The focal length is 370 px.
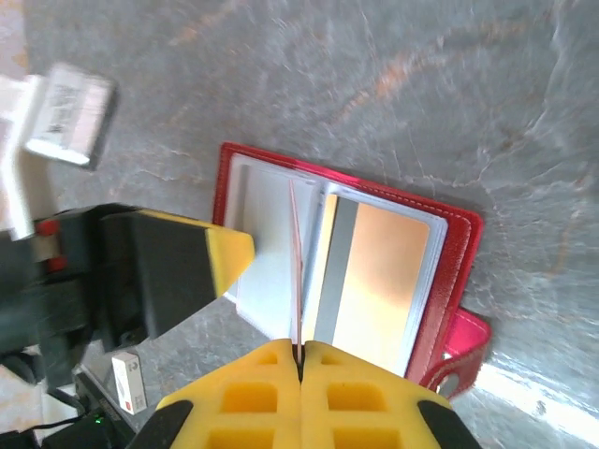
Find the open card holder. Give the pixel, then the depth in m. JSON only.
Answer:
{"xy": [459, 248], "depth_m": 0.148}

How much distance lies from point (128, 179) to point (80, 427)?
0.30 m

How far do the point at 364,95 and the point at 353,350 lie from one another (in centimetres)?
12.4

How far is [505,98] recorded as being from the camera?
135 millimetres

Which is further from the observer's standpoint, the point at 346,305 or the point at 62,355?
the point at 346,305

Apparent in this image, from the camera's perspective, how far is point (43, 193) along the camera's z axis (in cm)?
15.9

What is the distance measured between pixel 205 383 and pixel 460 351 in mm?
122

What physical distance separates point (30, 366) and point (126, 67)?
253mm

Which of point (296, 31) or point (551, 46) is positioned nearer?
point (551, 46)

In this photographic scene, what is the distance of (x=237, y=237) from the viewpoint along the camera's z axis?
197mm

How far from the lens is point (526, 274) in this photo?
0.14 meters

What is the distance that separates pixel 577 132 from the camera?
123 millimetres

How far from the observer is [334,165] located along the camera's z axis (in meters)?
0.19

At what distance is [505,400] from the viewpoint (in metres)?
0.15

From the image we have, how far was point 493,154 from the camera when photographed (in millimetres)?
140

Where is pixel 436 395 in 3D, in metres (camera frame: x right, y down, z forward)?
(0.024, 0.031, 0.065)

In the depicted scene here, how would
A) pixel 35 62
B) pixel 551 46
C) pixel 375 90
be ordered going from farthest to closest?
1. pixel 35 62
2. pixel 375 90
3. pixel 551 46

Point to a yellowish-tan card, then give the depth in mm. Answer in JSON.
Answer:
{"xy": [385, 271], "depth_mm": 165}

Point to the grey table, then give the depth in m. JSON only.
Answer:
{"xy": [440, 84], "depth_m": 0.149}

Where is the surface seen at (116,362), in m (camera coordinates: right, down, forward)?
(-0.192, 0.145, 0.373)

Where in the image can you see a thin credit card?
[295,267]
